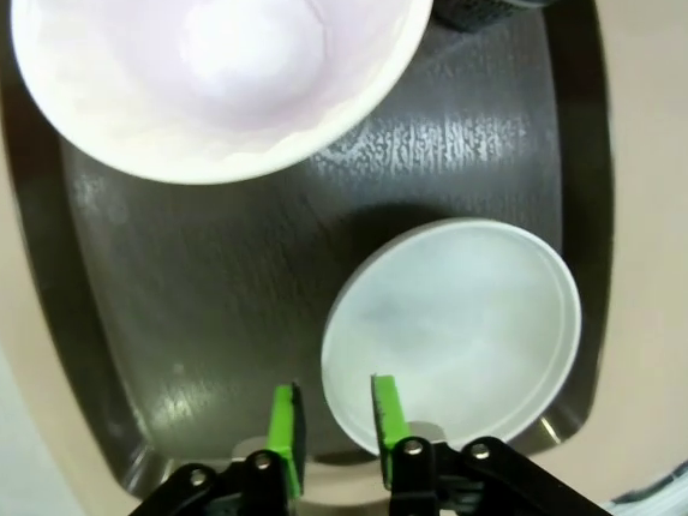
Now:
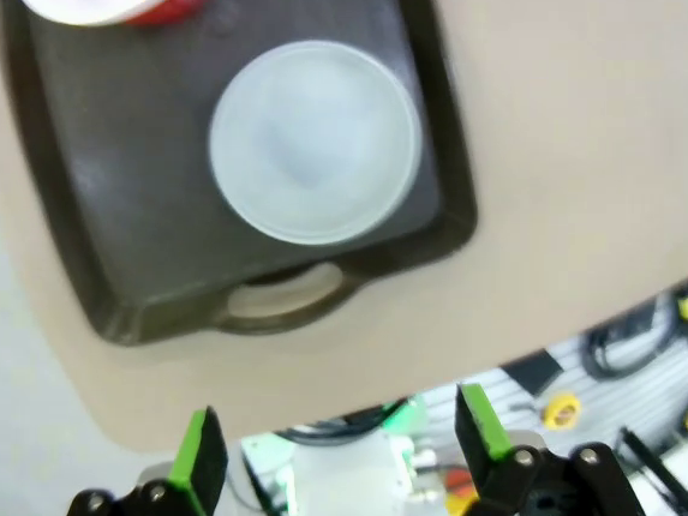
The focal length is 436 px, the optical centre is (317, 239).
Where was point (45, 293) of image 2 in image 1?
[54, 421]
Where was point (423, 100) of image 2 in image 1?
hidden
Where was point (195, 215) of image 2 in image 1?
[263, 382]
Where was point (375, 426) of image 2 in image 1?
out of view
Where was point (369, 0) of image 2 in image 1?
[533, 140]
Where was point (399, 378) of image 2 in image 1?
out of view
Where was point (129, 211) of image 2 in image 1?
[175, 363]
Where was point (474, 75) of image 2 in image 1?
[620, 246]
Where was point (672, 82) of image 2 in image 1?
out of view
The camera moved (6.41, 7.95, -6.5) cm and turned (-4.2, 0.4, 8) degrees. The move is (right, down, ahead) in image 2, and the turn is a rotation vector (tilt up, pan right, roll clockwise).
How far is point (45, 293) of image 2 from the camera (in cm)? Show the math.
Match in image 1: (54, 421)
Lens distortion: too large to triangulate
Depth ≈ 30.0 cm
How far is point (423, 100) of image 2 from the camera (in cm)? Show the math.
Match in image 1: hidden, so can't triangulate
Depth ≈ 27.9 cm
